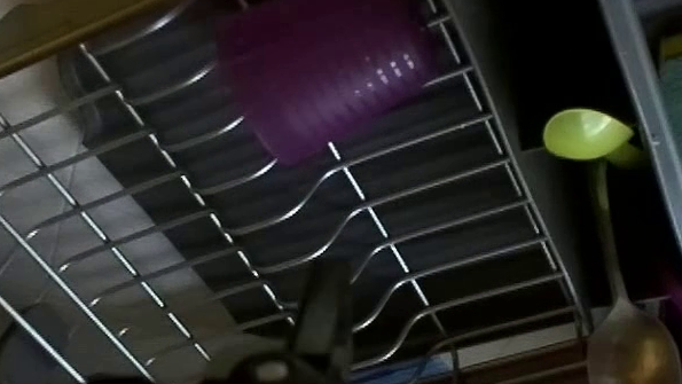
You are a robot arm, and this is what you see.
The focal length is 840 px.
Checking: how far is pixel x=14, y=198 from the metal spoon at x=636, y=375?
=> The distance is about 14.2 inches.
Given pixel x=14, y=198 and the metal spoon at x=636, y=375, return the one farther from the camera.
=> Pixel x=14, y=198 is the farther one.
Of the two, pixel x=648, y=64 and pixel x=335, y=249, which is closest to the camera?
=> The closer one is pixel x=648, y=64.
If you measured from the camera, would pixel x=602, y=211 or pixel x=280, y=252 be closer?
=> The closer one is pixel x=602, y=211.
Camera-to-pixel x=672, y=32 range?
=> It's 15.8 inches away.
